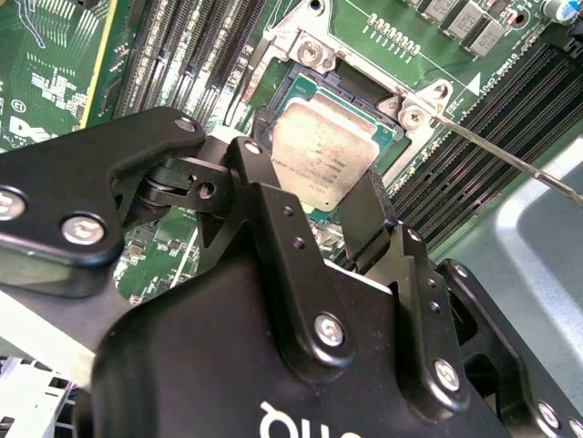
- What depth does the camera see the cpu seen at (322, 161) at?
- 14.8 cm
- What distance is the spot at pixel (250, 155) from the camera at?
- 11.2 cm
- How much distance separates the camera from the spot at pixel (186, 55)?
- 12.8 cm
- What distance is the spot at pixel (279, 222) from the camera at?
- 8.5 cm
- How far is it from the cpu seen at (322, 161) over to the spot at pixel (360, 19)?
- 5.3 cm
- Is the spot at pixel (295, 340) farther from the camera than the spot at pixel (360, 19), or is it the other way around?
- the spot at pixel (360, 19)
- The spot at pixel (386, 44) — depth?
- 12.7 cm
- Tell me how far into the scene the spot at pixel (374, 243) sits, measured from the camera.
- 13.3 cm
